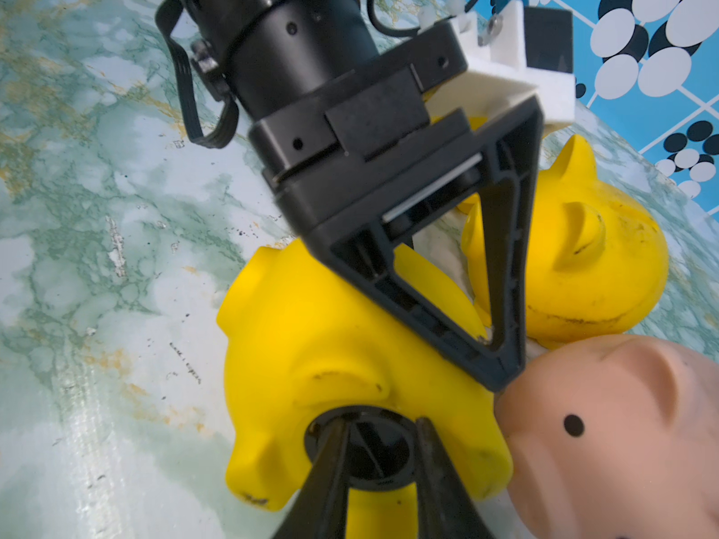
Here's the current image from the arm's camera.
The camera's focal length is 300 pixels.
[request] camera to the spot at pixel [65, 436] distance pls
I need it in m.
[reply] 0.147
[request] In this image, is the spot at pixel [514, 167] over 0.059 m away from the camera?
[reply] yes
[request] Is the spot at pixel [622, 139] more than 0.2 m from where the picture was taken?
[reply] yes
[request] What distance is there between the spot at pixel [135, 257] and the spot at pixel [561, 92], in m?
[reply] 0.243
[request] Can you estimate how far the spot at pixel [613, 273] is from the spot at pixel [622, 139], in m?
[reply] 0.427
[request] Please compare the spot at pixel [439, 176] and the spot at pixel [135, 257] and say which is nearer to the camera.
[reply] spot at pixel [439, 176]
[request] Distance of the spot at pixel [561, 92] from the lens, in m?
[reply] 0.124
